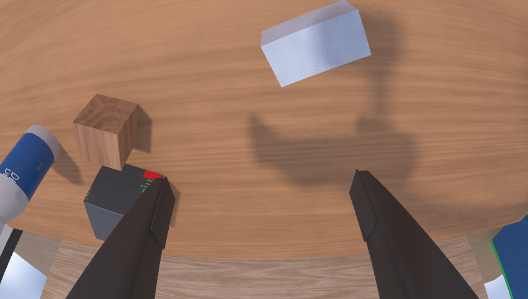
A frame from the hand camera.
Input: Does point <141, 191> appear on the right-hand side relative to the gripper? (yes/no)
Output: No.
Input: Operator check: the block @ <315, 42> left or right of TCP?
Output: Right.
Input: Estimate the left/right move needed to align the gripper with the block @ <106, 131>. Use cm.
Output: Left 11.8 centimeters.
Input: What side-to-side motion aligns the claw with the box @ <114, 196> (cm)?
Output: Left 14.5 centimeters.
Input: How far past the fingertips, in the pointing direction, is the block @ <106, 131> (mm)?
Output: 74 millimeters.
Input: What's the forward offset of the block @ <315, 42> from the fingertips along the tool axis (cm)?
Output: 7.5 centimeters.
